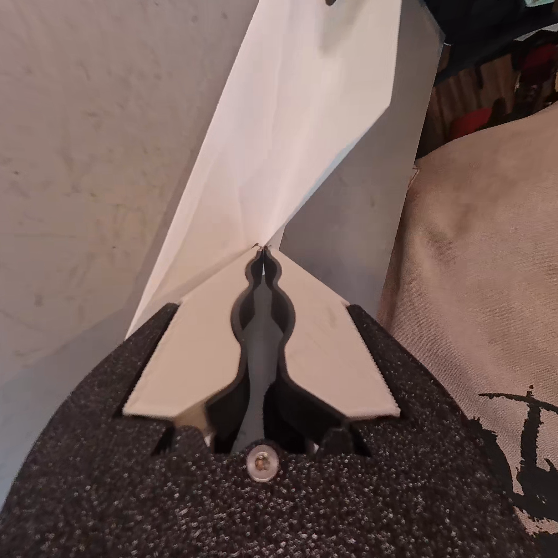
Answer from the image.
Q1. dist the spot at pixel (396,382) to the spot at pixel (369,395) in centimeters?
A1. 0.9 cm.

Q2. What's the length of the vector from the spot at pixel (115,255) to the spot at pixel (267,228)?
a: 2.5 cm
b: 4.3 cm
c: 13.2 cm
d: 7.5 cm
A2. d

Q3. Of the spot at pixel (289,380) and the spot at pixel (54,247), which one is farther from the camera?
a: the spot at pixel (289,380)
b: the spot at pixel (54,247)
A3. b

